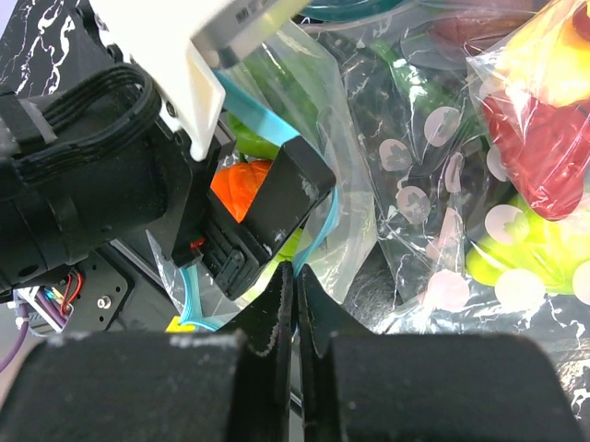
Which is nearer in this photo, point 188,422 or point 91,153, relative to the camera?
point 188,422

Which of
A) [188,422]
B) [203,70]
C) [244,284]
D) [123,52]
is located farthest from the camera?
[244,284]

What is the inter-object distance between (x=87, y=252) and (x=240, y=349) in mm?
117

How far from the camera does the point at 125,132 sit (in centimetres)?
10.8

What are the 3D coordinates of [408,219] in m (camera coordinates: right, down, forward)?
(0.078, -0.004, 0.255)

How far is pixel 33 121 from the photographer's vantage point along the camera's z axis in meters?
0.11

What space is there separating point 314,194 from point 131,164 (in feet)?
0.21

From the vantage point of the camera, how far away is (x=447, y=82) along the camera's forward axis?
234 mm

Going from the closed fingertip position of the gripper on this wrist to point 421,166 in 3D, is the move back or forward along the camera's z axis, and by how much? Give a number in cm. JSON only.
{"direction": "forward", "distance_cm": 9.3}

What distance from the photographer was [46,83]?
0.43 m

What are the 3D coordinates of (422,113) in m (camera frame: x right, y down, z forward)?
(0.083, -0.074, 0.239)

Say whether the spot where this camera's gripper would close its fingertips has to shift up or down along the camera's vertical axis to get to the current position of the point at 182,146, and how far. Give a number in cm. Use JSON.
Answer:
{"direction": "up", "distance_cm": 4.4}

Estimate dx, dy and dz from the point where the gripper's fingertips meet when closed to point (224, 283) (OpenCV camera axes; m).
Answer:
(-0.035, 0.009, 0.029)

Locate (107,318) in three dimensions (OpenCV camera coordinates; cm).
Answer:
(-20.8, 10.1, 38.9)

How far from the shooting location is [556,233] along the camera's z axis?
207 millimetres

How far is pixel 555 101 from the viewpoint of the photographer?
0.19 m

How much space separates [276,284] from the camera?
0.12m

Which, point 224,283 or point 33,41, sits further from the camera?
point 33,41

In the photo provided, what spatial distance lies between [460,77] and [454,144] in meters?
0.04

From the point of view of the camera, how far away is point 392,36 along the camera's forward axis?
246 mm

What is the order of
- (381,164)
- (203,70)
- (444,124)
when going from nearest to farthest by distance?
(203,70)
(444,124)
(381,164)

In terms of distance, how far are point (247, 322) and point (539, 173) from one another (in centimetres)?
19.0

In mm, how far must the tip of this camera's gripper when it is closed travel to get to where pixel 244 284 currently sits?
29

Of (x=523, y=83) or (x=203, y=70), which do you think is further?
(x=523, y=83)

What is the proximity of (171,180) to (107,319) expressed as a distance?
13.00 inches

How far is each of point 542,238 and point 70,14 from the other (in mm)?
529

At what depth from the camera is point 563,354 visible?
265mm
